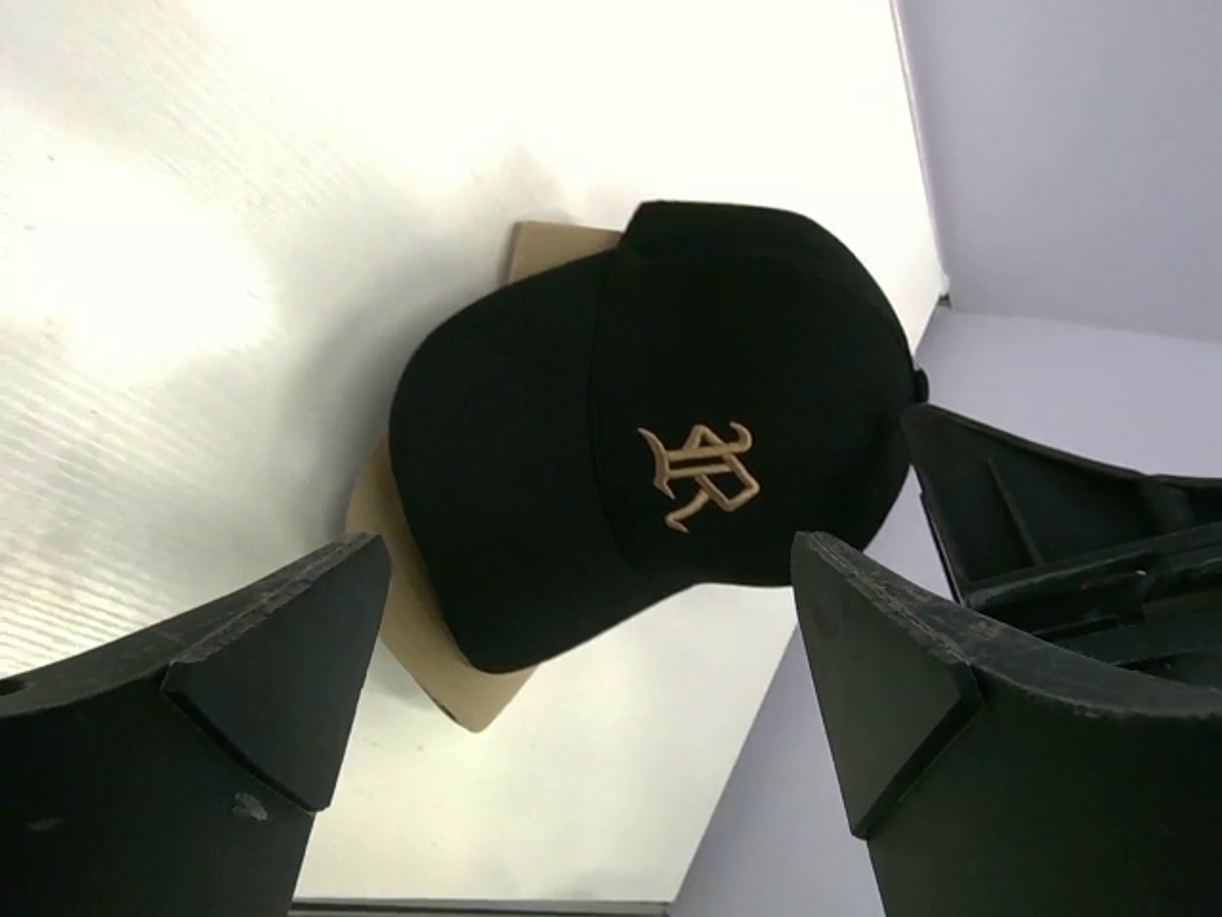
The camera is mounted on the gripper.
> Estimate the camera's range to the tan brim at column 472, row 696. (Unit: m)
Roughly 0.313 m from the viewpoint.
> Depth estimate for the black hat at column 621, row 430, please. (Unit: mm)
Roughly 285 mm.
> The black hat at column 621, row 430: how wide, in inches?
I'd estimate 7.9 in.
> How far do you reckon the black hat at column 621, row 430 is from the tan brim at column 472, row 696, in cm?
Roughly 12.9 cm in a straight line.
